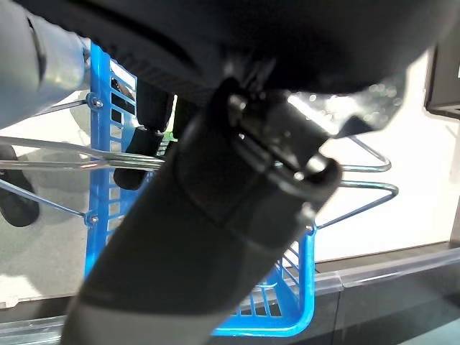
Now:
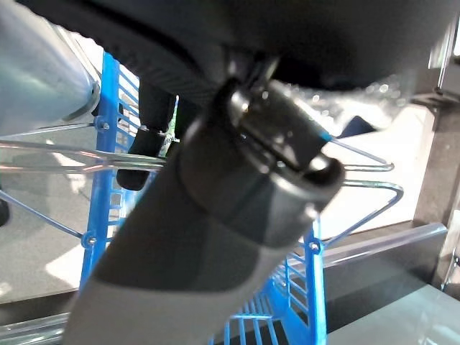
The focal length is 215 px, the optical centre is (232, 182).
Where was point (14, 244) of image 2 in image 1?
[37, 243]
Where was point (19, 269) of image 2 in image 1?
[40, 267]
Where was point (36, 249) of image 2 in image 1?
[57, 249]
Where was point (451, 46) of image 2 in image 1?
out of view
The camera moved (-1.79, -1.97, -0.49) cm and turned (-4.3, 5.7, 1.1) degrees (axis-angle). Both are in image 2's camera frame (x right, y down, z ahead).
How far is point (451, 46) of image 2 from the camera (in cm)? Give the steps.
In image 1: out of view, so can't triangulate
Estimated depth ≈ 69.7 cm
